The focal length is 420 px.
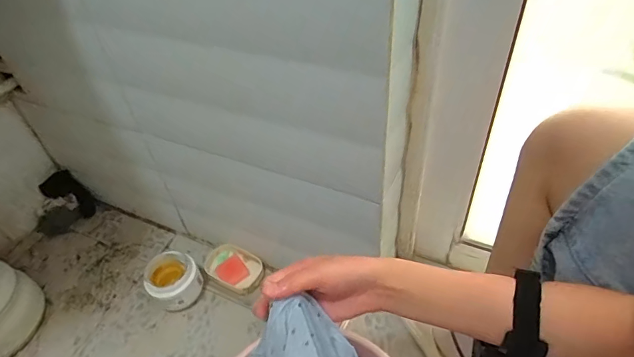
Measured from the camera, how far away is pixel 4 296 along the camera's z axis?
794 mm

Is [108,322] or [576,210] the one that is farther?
[108,322]

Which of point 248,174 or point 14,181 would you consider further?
point 14,181

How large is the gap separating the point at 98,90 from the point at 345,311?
1.945 feet

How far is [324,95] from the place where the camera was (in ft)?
1.695

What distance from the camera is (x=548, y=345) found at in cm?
37.1

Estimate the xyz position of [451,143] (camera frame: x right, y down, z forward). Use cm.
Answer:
(21.1, -5.5, 66.3)

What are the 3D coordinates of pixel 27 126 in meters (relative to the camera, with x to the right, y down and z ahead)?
(-0.662, -0.118, 0.966)

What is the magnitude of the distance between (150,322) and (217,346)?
153mm

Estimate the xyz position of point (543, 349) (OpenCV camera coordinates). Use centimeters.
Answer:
(20.0, 15.1, 37.3)

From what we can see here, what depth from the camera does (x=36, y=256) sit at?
97.8 cm

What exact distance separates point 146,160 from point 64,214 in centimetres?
36.2

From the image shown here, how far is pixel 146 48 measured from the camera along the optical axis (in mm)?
593

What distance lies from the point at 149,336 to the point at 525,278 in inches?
27.27

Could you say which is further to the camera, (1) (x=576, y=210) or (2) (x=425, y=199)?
(2) (x=425, y=199)

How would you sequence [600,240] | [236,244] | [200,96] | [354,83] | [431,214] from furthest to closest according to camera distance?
[236,244]
[431,214]
[200,96]
[354,83]
[600,240]

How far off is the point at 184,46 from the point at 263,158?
0.638ft

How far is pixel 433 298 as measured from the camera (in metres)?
0.403

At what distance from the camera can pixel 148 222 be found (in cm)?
102.0

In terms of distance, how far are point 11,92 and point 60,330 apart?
49.3 centimetres

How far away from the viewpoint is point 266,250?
2.821 feet

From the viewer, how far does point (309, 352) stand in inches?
15.81

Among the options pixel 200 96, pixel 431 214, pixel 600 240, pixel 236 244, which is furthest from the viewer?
pixel 236 244
